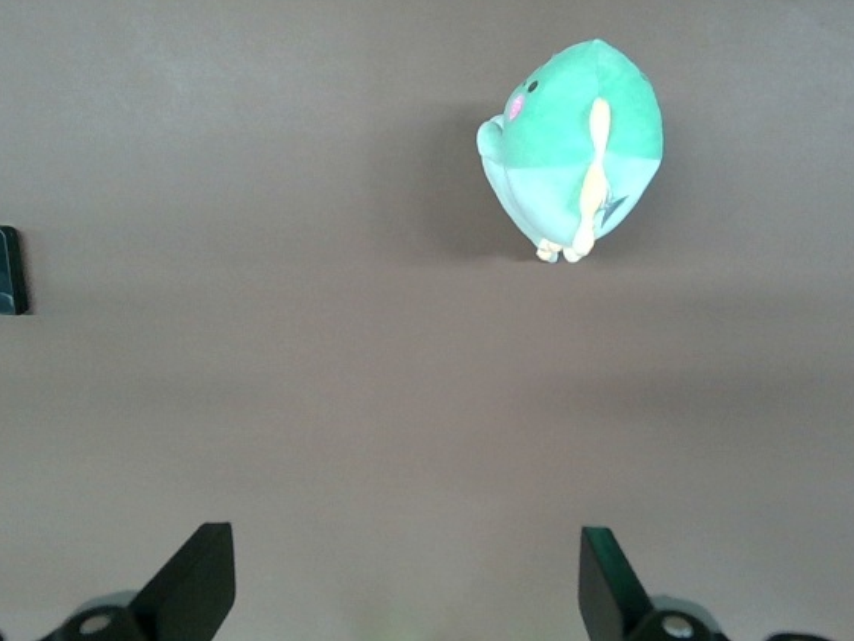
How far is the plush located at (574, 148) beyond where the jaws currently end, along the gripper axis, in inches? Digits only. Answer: 8.0
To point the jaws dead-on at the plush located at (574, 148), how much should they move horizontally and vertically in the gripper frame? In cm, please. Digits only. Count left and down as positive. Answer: [-8.6, -14.3]
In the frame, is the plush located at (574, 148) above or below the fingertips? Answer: above
